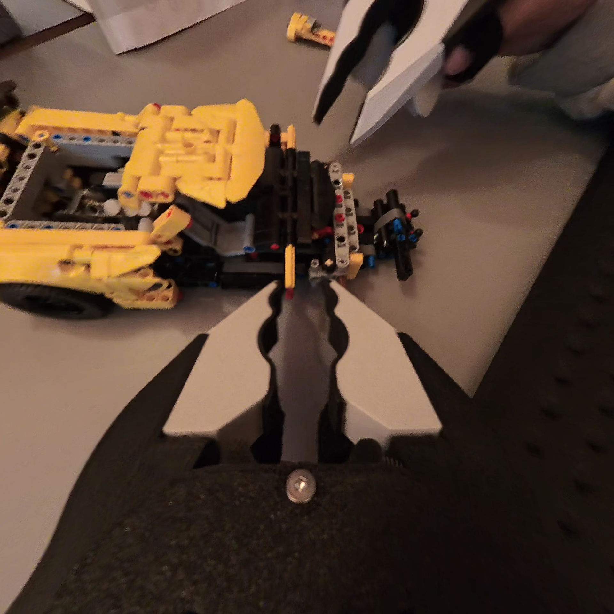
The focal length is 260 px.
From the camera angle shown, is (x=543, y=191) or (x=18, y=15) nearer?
(x=543, y=191)

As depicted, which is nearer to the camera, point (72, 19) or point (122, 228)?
point (122, 228)

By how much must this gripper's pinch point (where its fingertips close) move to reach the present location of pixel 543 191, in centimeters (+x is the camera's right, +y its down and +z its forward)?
(20.2, -8.4, 6.7)

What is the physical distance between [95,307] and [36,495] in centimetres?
9.7

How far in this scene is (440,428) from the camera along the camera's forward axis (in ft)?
0.211

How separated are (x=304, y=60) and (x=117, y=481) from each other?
14.57 inches

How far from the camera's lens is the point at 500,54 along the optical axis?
19.7 centimetres

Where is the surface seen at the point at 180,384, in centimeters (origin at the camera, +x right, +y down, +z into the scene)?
(-3.6, 2.3, 7.5)

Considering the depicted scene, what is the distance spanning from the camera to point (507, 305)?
17.9 centimetres

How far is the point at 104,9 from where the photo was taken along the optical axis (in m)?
0.235

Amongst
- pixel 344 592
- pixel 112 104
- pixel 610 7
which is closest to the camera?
pixel 344 592

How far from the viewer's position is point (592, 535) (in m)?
0.116

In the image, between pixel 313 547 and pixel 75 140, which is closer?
pixel 313 547

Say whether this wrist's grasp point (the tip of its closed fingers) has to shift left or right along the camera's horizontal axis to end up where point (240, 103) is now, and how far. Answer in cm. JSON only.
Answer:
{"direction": "left", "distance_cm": 3.4}

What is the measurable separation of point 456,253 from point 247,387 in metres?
0.186

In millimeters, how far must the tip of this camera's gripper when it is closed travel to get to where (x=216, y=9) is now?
367

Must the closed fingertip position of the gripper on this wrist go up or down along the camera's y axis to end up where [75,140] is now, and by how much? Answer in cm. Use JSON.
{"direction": "up", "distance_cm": 7.7}

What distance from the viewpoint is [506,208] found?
21.1 centimetres

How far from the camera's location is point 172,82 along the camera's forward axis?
0.249 metres

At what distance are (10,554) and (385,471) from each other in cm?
18.7

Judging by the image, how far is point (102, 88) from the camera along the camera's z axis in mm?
241

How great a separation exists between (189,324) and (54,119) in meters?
0.132

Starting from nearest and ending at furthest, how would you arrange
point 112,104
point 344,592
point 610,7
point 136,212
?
point 344,592
point 136,212
point 610,7
point 112,104

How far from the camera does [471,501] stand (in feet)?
0.166

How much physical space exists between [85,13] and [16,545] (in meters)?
0.477

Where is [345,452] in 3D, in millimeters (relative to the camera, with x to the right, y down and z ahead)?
(21, 79, 141)

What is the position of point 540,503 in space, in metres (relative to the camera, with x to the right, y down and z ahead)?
(0.108, 0.091, 0.119)
